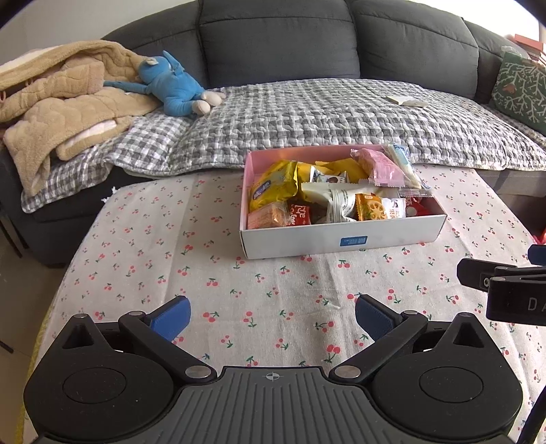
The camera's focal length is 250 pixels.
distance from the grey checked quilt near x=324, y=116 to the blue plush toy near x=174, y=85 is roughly 45.6 cm
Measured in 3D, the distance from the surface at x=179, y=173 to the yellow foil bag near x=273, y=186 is 22.5 cm.
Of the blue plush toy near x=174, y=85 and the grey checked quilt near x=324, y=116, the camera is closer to the grey checked quilt.
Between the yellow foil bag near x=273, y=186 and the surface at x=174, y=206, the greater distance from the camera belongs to the surface at x=174, y=206.
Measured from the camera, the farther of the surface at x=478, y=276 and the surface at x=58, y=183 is the surface at x=58, y=183.
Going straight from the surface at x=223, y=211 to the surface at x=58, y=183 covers 50.8 cm.
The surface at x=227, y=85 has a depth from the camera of 76.1 cm.
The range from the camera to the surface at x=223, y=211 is 36.8 cm.
